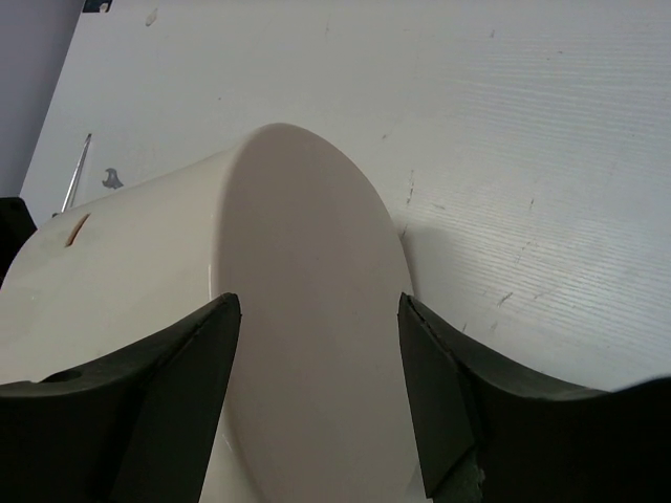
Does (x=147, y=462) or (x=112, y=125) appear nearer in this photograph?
(x=147, y=462)

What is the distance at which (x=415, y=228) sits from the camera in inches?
14.91

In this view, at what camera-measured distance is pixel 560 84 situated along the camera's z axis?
334mm

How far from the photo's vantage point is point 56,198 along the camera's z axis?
745 millimetres

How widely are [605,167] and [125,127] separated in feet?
2.19

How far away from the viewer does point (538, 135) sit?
0.34m

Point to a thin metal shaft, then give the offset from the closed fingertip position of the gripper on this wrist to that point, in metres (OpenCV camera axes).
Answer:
(77, 172), offset (-0.451, -0.167, 0.569)

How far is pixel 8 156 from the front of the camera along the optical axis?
32.39 inches

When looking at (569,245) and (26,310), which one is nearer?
(26,310)

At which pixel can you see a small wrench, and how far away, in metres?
[111, 179], 0.653 metres

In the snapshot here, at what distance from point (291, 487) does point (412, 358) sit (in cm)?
7.5

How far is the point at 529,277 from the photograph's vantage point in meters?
0.32

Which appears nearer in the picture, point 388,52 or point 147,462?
point 147,462

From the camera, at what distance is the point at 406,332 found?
136 mm

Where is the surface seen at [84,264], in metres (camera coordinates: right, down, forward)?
(-0.118, 0.003, 0.191)

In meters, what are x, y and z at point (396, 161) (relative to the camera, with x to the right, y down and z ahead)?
(0.059, -0.093, 0.399)

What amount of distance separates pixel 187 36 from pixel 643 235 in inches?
24.95

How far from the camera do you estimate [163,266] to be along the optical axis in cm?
16.2

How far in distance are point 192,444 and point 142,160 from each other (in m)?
0.61
